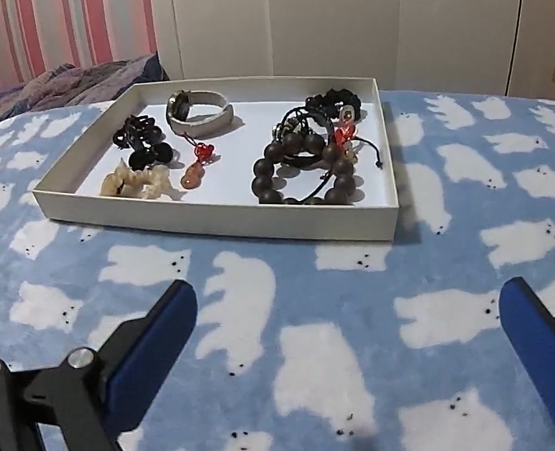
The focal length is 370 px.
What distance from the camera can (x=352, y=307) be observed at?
0.233 meters

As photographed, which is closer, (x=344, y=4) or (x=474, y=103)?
(x=474, y=103)

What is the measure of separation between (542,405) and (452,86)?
115.1cm

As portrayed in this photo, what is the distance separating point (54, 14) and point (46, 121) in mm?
1697

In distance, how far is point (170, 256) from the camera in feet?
0.919

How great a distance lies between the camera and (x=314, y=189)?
321mm

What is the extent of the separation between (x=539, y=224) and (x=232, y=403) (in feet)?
0.881

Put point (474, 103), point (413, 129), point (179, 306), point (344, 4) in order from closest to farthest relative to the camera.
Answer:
point (179, 306) < point (413, 129) < point (474, 103) < point (344, 4)

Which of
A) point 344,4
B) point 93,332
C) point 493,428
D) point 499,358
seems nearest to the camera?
point 493,428

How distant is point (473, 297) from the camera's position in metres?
0.221

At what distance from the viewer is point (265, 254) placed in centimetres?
27.4

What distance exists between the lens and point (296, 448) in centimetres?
17.0

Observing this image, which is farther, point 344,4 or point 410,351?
point 344,4

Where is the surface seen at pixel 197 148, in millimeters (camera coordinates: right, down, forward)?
(-81, -74, 360)

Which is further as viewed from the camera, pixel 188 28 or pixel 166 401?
pixel 188 28

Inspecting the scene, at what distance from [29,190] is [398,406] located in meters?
0.414

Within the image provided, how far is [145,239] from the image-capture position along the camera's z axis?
295 millimetres

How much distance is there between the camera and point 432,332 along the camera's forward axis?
209 millimetres

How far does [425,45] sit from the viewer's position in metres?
0.989

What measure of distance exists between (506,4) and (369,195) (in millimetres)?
1034

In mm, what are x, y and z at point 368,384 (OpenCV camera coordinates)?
(47, 91, 193)

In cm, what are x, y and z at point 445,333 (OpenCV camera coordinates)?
(10.1, 7.0, 20.7)

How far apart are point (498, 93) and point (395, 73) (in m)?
0.377
